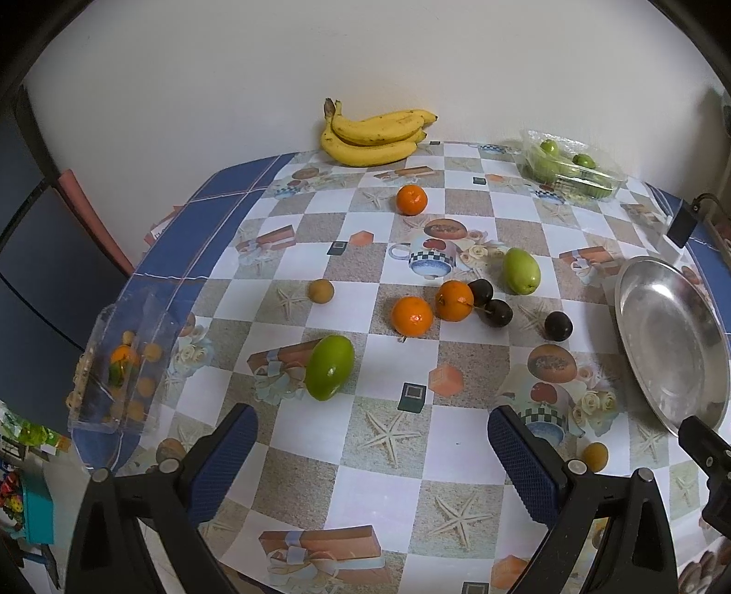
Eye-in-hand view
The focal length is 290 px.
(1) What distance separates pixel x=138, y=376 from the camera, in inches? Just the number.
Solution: 9.6
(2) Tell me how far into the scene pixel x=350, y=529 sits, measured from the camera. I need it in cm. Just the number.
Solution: 16.1
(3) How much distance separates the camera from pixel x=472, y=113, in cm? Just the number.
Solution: 44.0
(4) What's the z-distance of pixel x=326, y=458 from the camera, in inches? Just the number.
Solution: 7.9
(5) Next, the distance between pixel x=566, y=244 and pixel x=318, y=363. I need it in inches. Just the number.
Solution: 12.8
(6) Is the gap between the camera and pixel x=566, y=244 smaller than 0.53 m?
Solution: yes
